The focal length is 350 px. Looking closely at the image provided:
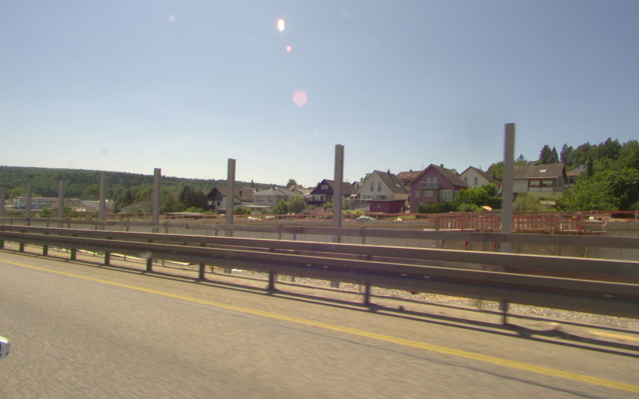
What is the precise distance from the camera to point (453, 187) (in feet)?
245

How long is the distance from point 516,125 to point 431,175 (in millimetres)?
71731

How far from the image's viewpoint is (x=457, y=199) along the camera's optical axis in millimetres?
66800

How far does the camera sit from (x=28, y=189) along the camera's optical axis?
81.9 feet

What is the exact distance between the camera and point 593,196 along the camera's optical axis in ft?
173

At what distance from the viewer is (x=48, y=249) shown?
39.8 ft

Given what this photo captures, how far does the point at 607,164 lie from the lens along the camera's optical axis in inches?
3001

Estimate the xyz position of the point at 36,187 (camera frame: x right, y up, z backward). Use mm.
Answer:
(-19726, 822, -24876)

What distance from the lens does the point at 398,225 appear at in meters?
32.9

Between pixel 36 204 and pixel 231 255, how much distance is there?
2551cm

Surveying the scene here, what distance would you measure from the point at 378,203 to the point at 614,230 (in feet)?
159

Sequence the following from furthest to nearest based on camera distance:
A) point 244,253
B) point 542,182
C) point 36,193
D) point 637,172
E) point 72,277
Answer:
point 542,182 → point 637,172 → point 36,193 → point 72,277 → point 244,253

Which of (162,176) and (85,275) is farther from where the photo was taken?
(162,176)

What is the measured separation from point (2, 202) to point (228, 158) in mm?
25193

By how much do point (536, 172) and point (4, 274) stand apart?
3551 inches

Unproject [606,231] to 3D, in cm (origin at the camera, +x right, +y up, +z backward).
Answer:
(1977, -214, -2412)

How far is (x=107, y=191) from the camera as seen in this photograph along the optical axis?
19.8m

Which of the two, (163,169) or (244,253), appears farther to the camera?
(163,169)

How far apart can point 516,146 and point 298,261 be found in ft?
21.4

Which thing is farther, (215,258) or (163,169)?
(163,169)

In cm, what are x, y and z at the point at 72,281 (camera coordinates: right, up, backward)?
(-512, -164, -737)

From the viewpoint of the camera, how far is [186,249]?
24.9 feet

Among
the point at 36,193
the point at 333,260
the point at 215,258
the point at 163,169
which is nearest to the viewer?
the point at 333,260
